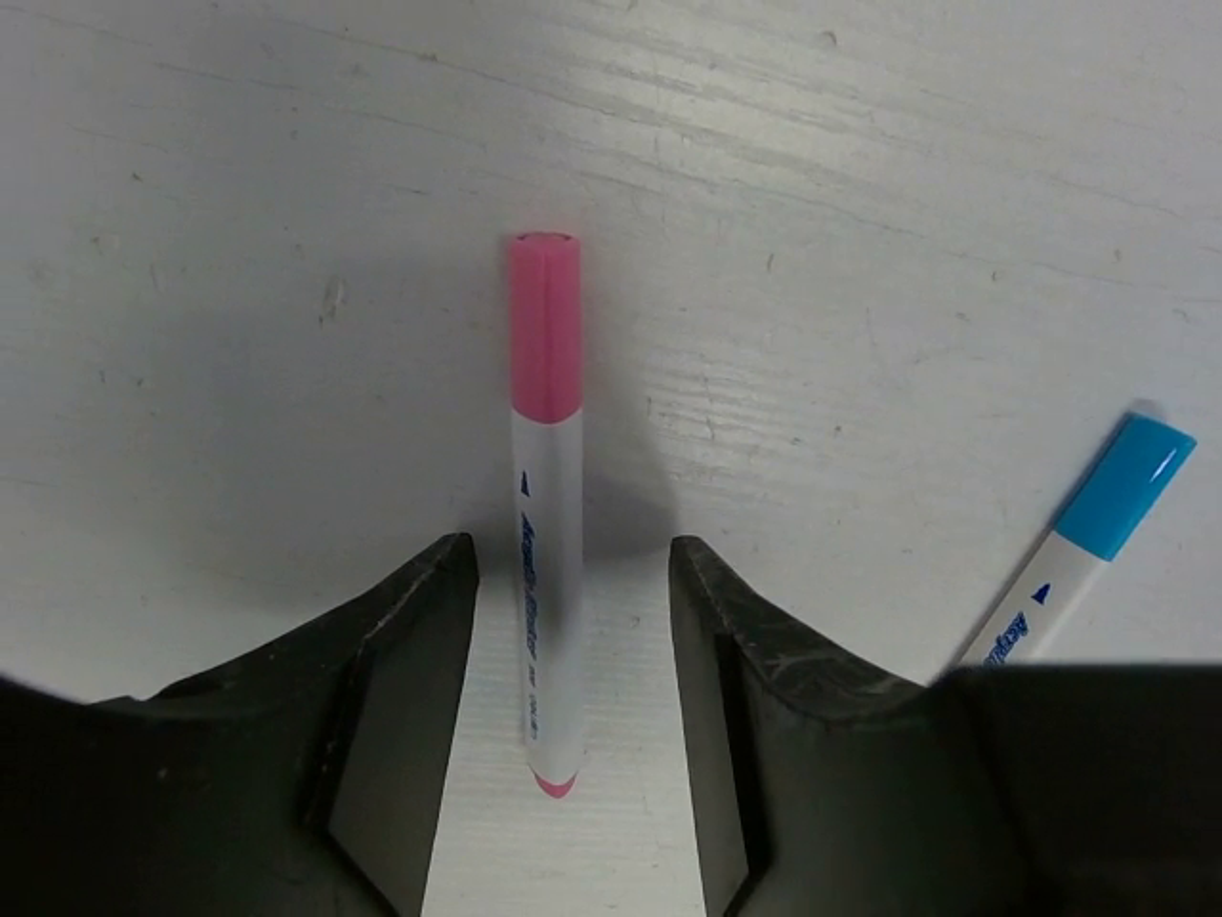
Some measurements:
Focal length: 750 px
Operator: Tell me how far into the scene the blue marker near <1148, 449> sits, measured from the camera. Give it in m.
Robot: approximately 0.155 m
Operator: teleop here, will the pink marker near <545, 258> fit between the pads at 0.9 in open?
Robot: yes
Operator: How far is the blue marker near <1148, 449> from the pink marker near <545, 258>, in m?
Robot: approximately 0.132 m
